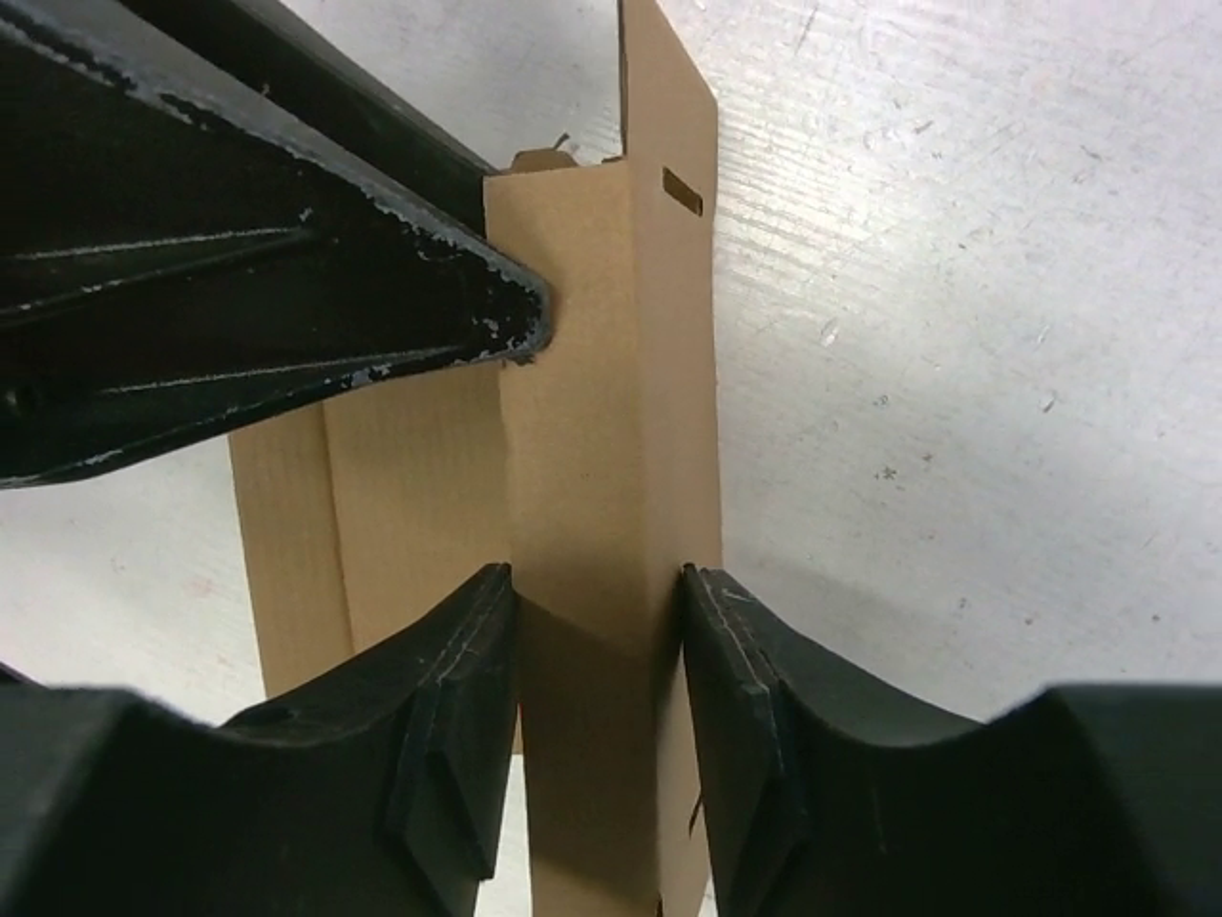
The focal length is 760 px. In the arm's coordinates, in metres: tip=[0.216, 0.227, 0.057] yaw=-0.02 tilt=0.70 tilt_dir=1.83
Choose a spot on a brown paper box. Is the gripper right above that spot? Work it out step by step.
Brown paper box: at (608, 415)
Where the gripper would land: (592, 550)
Offset right in the picture: about 0.007 m
Offset up in the picture: about 0.031 m
Picture right, in the arm's axes = (cos(yaw), sin(yaw)) = (cos(-0.02), sin(-0.02)) = (1.000, -0.020)
Picture up, in the arm's axes = (-sin(yaw), cos(yaw)) = (0.020, 1.000)
Move = offset right * picture right + offset up * picture up = 0.007 * (1.000, -0.020) + 0.031 * (0.020, 1.000) = (0.008, 0.031) m
Goal = tip + move = (0.216, 0.227) + (0.008, 0.031) = (0.224, 0.258) m
Distance to move = sqrt(0.008^2 + 0.031^2) = 0.032 m
Lined up (within 0.02 m)? 0.032 >= 0.02, so no
